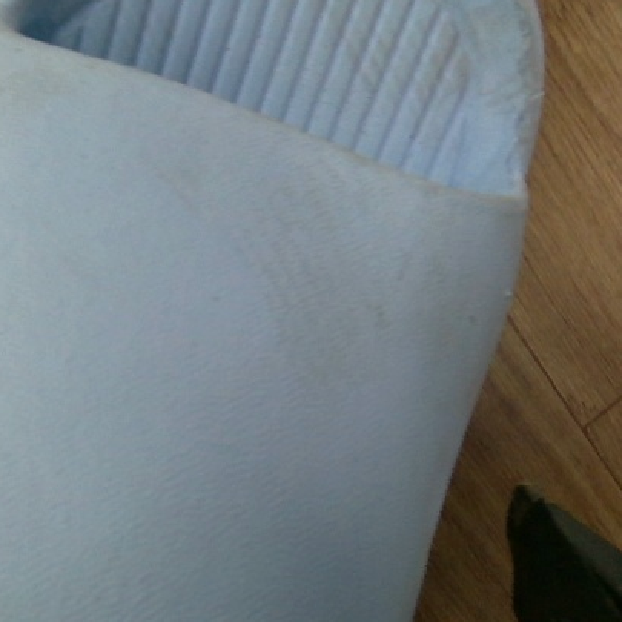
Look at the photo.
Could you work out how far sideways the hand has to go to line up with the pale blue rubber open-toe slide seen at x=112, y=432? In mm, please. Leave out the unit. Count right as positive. -23
